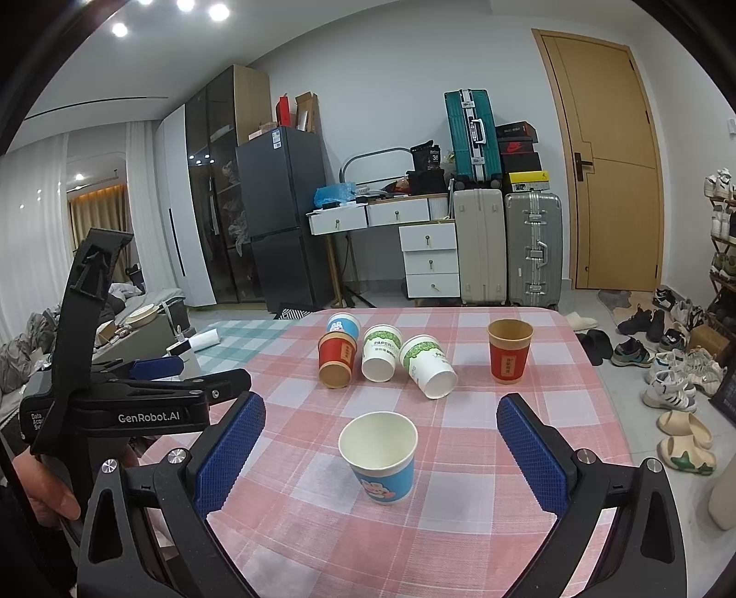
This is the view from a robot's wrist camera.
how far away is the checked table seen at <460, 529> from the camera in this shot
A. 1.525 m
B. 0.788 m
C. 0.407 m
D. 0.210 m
D
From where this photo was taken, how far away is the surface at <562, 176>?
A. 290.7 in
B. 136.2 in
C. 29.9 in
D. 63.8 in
D
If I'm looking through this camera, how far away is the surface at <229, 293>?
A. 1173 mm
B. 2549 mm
B
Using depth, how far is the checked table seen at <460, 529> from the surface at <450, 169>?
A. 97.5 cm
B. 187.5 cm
B
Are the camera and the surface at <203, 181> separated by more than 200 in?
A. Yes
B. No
B
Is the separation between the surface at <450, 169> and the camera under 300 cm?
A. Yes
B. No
A
